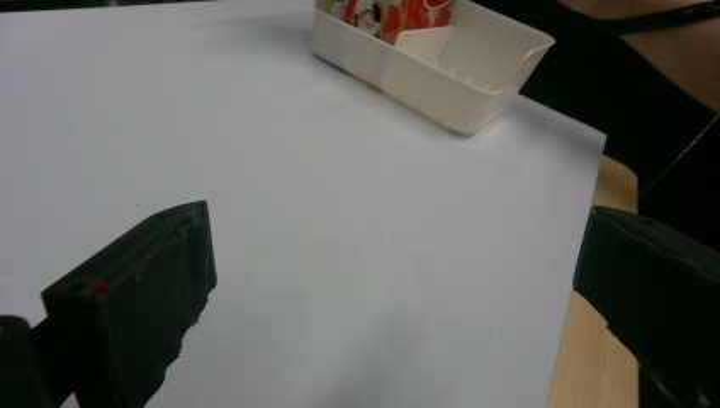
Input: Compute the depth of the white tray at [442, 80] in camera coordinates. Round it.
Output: ~34 cm
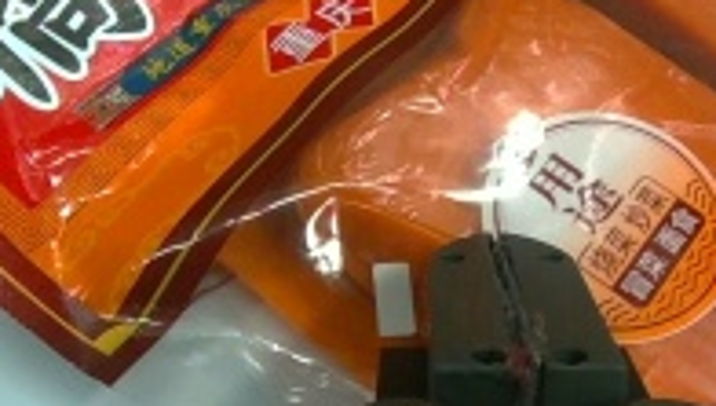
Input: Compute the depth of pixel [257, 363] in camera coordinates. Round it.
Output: ~11 cm
